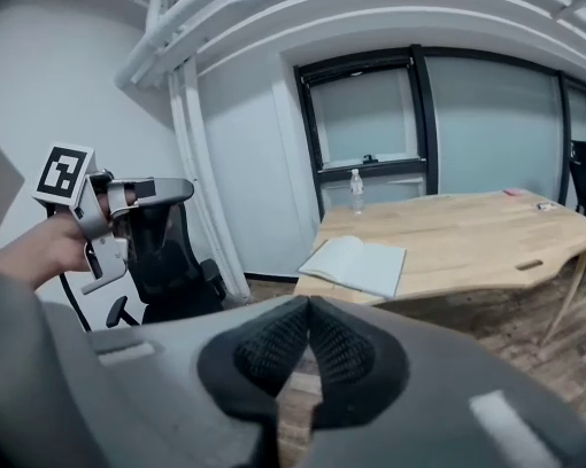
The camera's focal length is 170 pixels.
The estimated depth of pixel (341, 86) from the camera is 1007 mm.
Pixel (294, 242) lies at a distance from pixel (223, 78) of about 1421 mm.
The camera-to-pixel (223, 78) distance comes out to 968 mm.
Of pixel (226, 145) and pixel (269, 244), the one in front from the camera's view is pixel (226, 145).
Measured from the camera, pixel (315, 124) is 1185 mm away.
